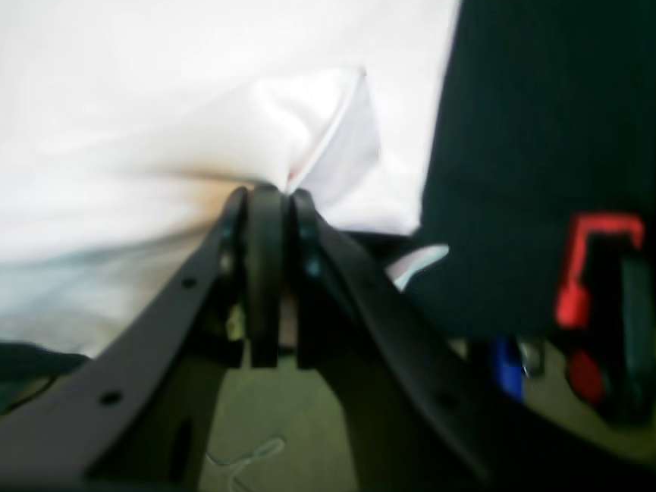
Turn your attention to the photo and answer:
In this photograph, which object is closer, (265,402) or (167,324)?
(167,324)

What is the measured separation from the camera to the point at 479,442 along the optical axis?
0.177 ft

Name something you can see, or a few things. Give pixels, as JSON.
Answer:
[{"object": "shirt", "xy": [20, 131]}]

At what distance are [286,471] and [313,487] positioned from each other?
96 mm

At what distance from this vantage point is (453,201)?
210mm

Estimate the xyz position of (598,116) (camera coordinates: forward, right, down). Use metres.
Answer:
(0.204, 0.121, -0.059)

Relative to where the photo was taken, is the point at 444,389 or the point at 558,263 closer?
the point at 444,389

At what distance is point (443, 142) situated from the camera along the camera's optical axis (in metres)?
0.199

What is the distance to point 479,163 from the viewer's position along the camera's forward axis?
0.205 m

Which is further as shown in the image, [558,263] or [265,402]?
[265,402]

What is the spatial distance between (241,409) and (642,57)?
1091 millimetres

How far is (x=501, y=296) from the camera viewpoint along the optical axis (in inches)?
8.94

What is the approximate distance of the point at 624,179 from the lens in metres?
0.214

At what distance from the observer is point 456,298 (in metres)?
0.226

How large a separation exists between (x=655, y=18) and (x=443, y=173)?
105 millimetres

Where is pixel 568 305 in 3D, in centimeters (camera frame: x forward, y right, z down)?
(22.7, 12.1, 3.1)

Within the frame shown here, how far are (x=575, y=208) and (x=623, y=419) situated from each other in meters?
0.099

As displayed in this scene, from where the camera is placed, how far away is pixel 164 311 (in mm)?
74
